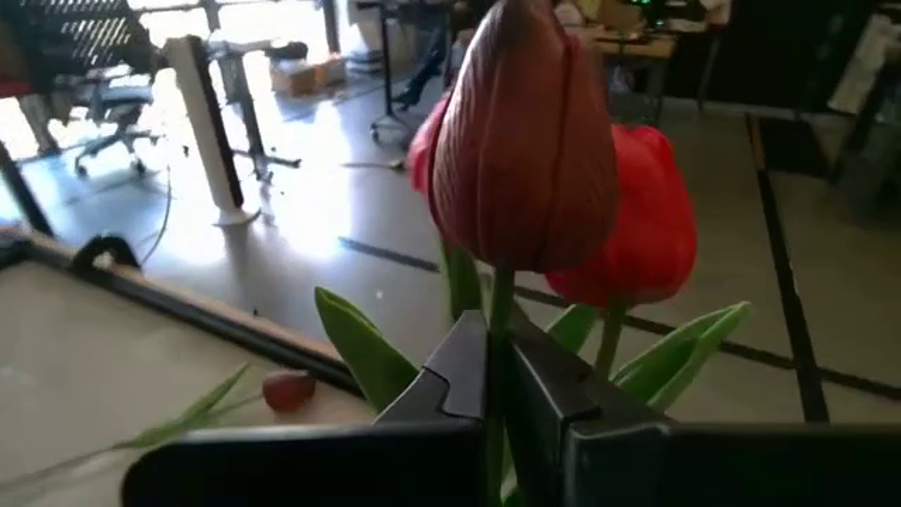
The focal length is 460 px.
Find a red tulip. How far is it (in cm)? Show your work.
Position in the image: (514, 166)
Endpoints: (472, 252), (588, 52)
Span in pixels = √((588 − 472)² + (252 − 52)²) = 231 px
Physical span ≈ 4.3 cm
Depth = focal length × physical span ÷ span in pixels = 460 × 4.3 ÷ 231 = 8.6 cm
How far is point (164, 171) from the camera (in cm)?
306.4
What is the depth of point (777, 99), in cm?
440.7
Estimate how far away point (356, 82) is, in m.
5.130
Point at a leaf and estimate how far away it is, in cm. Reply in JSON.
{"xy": [194, 416], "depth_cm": 40.6}
